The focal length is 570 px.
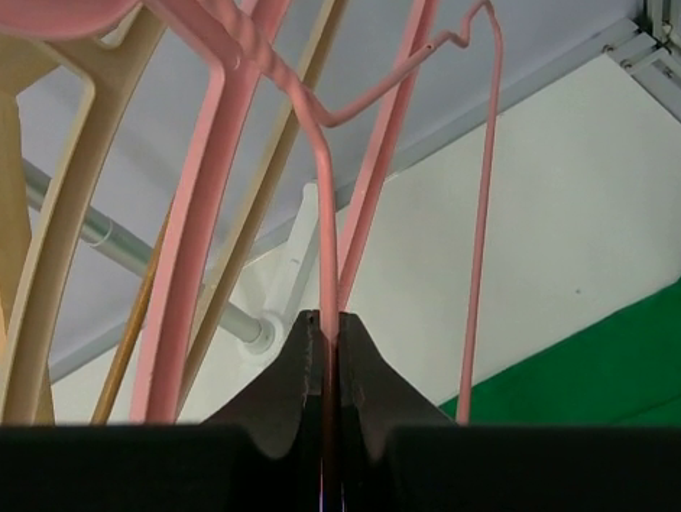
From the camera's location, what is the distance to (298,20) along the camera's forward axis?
48.8cm

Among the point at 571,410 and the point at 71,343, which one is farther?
the point at 71,343

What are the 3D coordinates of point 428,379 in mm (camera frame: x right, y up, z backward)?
(79, -111, -507)

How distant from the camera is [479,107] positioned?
2.034 feet

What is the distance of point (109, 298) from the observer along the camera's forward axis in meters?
0.674

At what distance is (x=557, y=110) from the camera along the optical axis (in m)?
0.575

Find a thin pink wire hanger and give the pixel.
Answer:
(321, 191)

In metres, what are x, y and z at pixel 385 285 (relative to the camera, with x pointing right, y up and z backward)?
(0.045, -0.030, -0.569)

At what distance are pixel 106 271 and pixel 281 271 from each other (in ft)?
0.665

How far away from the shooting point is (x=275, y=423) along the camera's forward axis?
0.078 metres

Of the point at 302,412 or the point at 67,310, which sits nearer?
the point at 302,412

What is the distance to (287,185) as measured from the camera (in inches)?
25.05

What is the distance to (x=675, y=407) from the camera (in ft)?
1.346

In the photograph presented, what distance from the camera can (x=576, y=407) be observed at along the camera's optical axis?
1.448ft

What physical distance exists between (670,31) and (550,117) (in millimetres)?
158

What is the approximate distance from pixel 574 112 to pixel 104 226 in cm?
45.2

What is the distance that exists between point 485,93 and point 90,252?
0.461 meters

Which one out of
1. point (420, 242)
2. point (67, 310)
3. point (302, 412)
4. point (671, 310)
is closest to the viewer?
point (302, 412)
